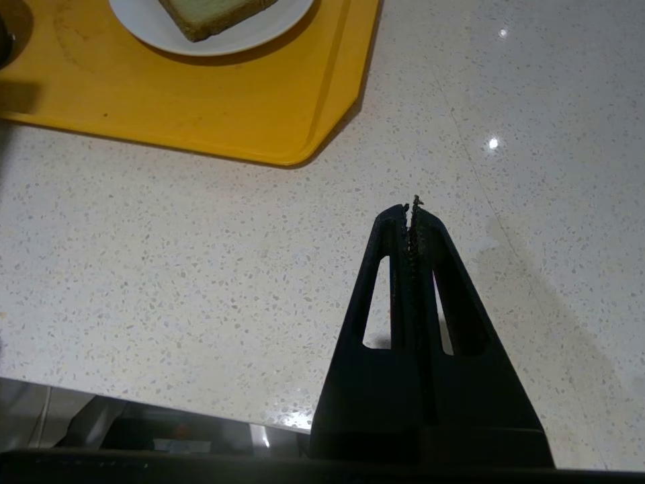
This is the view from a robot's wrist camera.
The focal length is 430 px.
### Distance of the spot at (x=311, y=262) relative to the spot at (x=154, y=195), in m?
The distance is about 0.139 m.

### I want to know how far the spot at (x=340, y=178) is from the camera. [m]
I'd say 0.352 m.

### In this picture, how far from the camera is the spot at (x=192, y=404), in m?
0.300 m, roughly.

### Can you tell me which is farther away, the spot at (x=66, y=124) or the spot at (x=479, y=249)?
Probably the spot at (x=66, y=124).

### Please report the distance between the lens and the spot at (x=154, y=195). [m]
Depth: 0.359 m.

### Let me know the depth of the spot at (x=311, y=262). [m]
Around 0.329 m.

